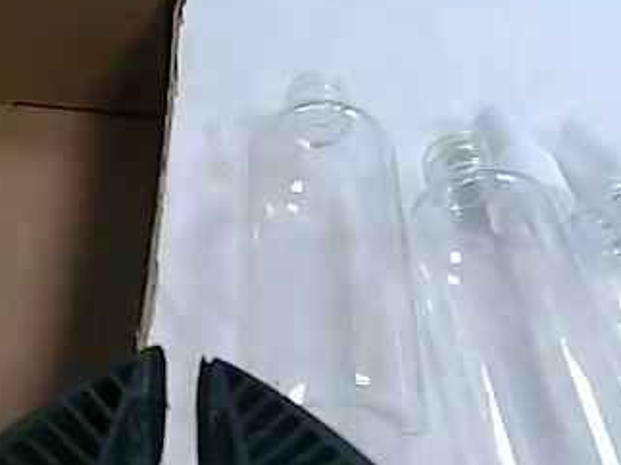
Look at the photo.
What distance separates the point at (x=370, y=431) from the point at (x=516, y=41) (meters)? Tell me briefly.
~0.161 metres

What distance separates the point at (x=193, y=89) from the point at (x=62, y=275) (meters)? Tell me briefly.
~0.087 metres

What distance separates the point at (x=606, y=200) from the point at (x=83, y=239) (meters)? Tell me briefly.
~0.151 metres

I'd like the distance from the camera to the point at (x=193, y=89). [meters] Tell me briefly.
About 0.285 metres.

